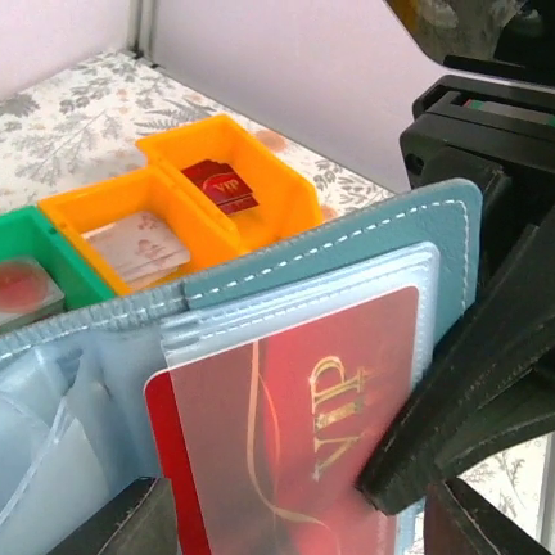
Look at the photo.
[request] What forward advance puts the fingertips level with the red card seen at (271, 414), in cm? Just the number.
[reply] 0.9
